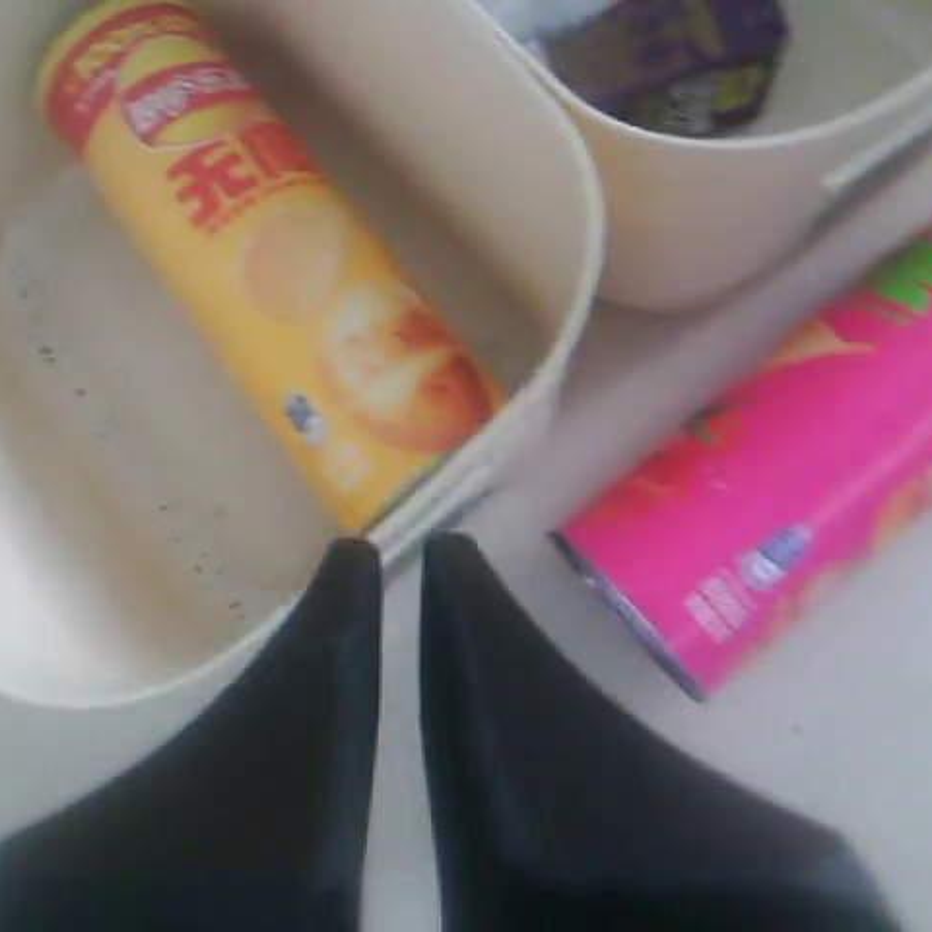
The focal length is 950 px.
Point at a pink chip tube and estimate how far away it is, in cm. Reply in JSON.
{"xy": [837, 486], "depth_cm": 26.4}
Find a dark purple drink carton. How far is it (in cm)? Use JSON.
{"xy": [672, 49], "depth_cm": 33.0}
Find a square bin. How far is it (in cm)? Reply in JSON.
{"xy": [692, 214], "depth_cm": 24.4}
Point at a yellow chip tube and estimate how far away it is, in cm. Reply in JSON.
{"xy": [265, 253], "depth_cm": 27.8}
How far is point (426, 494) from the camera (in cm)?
21.8
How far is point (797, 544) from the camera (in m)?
0.26
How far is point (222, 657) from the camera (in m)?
0.20
